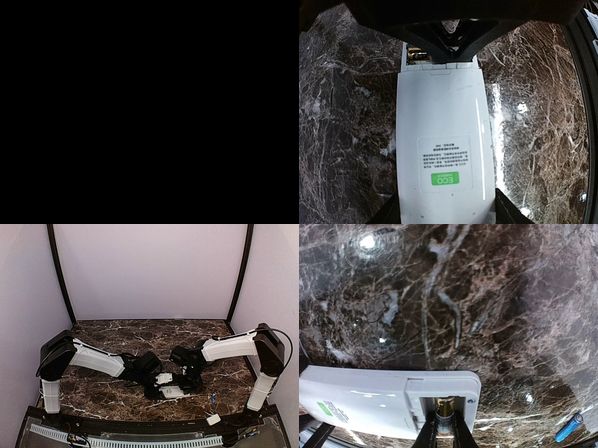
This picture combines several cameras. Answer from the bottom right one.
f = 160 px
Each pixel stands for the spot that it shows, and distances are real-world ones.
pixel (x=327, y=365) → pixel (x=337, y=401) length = 1 inch
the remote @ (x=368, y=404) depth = 3 inches
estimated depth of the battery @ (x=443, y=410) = 3 inches
